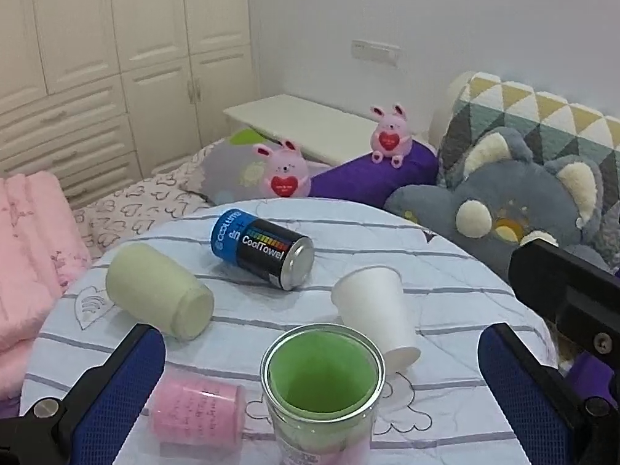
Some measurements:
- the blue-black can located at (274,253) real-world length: 12 cm
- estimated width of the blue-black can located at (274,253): 6 cm
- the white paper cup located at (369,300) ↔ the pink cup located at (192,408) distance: 18 cm
